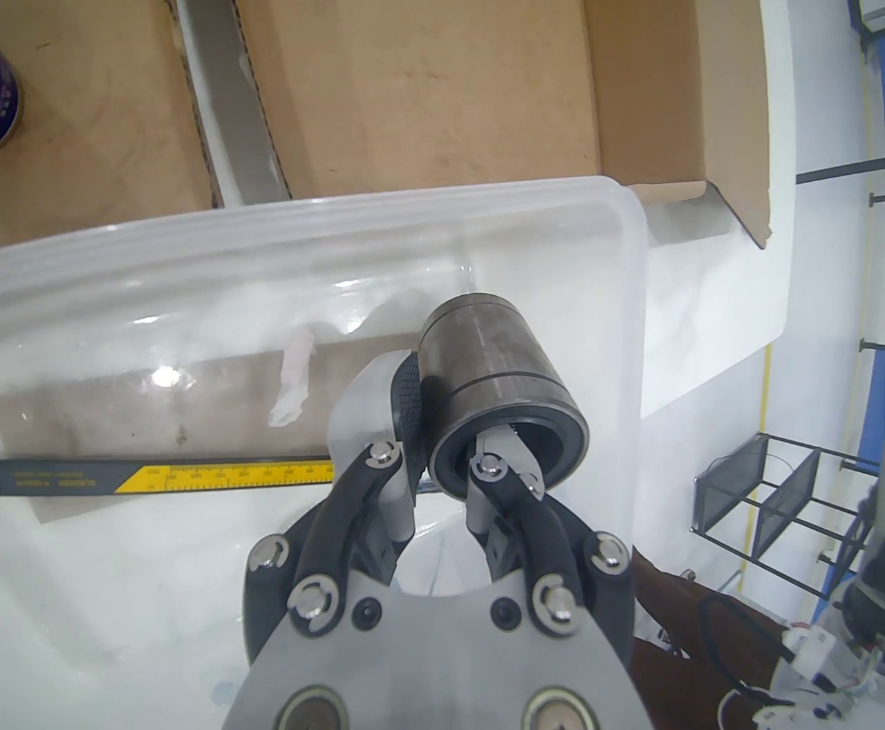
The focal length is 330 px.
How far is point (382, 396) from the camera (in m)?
0.11
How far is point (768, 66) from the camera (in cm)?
28.7
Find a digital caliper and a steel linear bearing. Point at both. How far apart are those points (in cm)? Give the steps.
Digital caliper: pixel (173, 476), depth ≈ 14.6 cm
Steel linear bearing: pixel (494, 372), depth ≈ 10.8 cm
Offset in the image plane ≈ 14.7 cm
Depth offset = 14.6 − 10.8 = 3.8 cm
Total distance = √(offset in the image plane² + depth offset²) = √(14.7² + 3.8²) = 15.2 cm
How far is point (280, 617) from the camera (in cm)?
6.3
